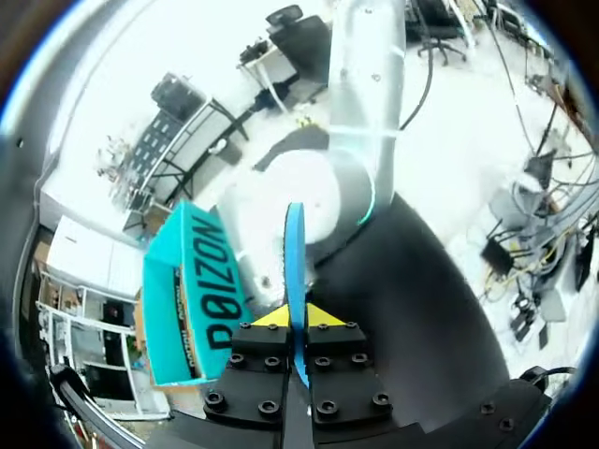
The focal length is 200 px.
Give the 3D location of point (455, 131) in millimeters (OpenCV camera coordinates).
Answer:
(1132, -719, 975)

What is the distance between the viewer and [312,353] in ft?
0.242

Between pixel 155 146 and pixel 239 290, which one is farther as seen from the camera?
pixel 155 146

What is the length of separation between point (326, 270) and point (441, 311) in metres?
0.218

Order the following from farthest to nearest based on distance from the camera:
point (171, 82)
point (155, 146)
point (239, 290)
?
point (155, 146) > point (171, 82) > point (239, 290)

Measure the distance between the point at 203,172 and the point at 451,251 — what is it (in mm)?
2972

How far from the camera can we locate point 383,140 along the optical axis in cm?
19.0

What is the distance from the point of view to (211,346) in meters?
0.261

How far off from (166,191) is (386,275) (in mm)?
3340

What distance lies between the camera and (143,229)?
7.855 ft

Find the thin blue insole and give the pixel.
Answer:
(295, 253)

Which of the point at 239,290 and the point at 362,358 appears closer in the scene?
the point at 362,358

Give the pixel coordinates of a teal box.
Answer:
(188, 299)

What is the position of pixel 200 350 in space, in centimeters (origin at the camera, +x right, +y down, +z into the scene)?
(-15.7, 19.0, 24.0)

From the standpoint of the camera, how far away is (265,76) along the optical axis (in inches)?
62.85

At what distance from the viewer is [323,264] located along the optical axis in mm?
362

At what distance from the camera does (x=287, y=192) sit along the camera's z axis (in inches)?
7.04

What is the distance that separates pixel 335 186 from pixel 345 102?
0.388 ft

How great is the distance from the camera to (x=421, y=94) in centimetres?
120.2
